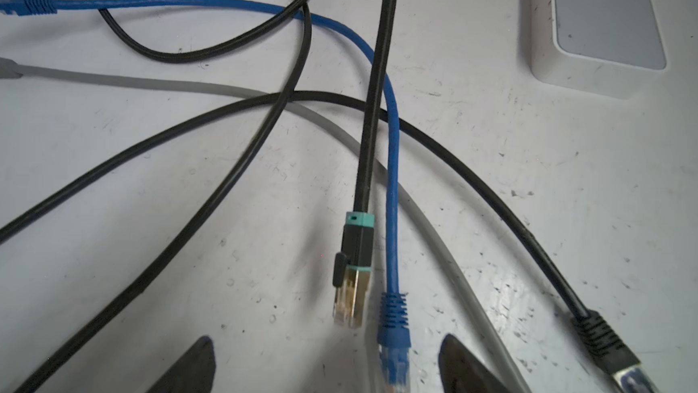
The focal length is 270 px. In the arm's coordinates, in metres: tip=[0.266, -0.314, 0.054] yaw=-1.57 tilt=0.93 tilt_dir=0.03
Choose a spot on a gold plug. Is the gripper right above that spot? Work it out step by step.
Gold plug: at (351, 290)
Where the gripper would land: (324, 345)
Gap right in the picture ~ 0.012 m
Gap up in the picture ~ 0.018 m
Picture right, in the arm's axes = (cos(yaw), sin(yaw)) = (cos(-1.57), sin(-1.57)) = (0.001, -1.000)
Picture up, in the arm's axes = (-sin(yaw), cos(yaw)) = (1.000, 0.001)
Move = gap right * picture right + gap up * picture up = 0.012 * (0.001, -1.000) + 0.018 * (1.000, 0.001) = (0.018, -0.012) m
New position = tip + move = (0.266, -0.314) + (0.018, -0.012) = (0.284, -0.326) m
Length of the move = sqrt(0.018**2 + (-0.012)**2) = 0.022 m
Lined up (within 0.02 m)? 0.022 >= 0.02, so no
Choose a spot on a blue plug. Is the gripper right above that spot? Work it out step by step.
Blue plug: at (393, 358)
Where the gripper would land: (324, 345)
Gap right in the picture ~ 0.031 m
Gap up in the picture ~ -0.005 m
Picture right, in the arm's axes = (cos(yaw), sin(yaw)) = (cos(-1.57), sin(-1.57)) = (0.001, -1.000)
Picture up, in the arm's axes = (-sin(yaw), cos(yaw)) = (1.000, 0.001)
Move = gap right * picture right + gap up * picture up = 0.031 * (0.001, -1.000) + (-0.005) * (1.000, 0.001) = (-0.005, -0.031) m
New position = tip + move = (0.266, -0.314) + (-0.005, -0.031) = (0.261, -0.345) m
Length of the move = sqrt((-0.005)**2 + (-0.031)**2) = 0.031 m
Lined up (within 0.02 m)? 0.031 >= 0.02, so no
